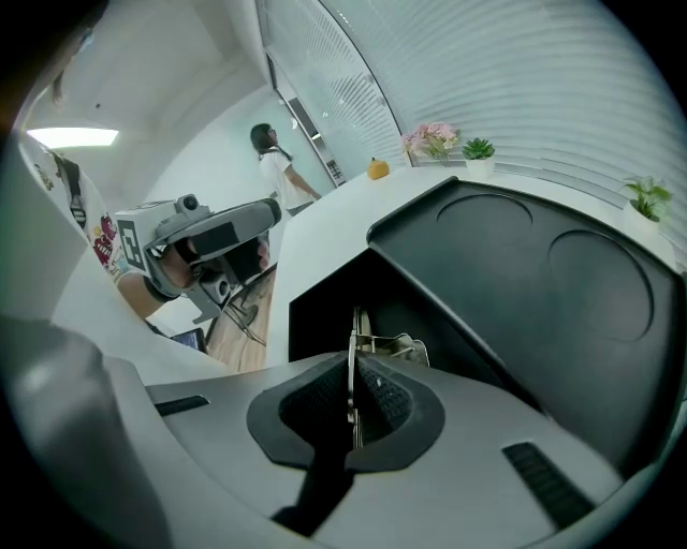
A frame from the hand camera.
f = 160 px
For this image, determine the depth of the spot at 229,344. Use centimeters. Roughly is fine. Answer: 149 centimeters
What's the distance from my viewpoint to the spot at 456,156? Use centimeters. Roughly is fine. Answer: 35 centimeters
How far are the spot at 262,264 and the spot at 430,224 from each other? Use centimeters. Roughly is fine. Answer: 18 centimeters
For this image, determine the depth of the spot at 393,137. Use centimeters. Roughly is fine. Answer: 54 centimeters
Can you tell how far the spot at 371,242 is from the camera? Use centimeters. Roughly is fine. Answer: 15 centimeters
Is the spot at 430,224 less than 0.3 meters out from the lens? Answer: Yes
